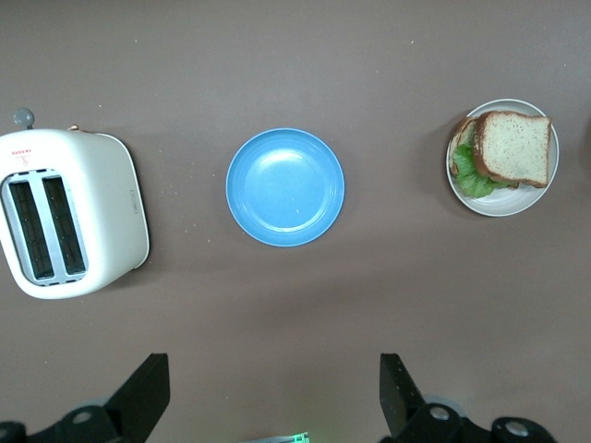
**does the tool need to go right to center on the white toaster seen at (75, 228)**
no

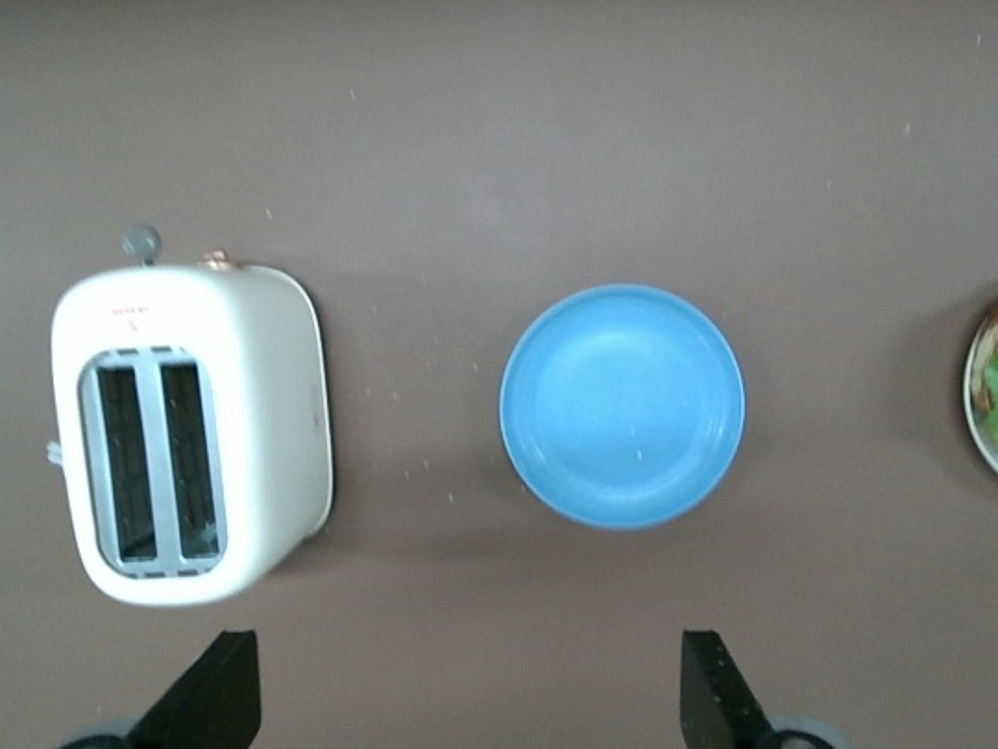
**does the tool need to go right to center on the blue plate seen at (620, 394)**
yes

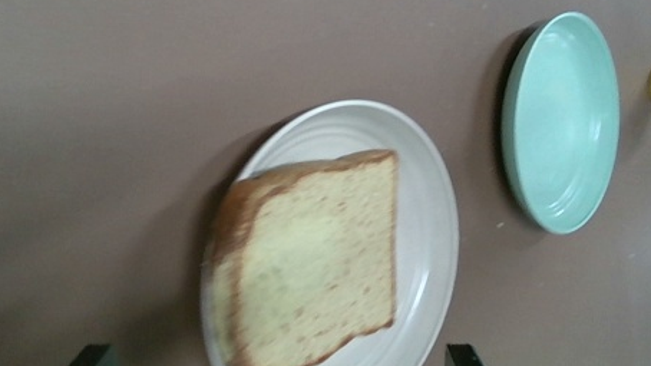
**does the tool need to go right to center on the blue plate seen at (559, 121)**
yes

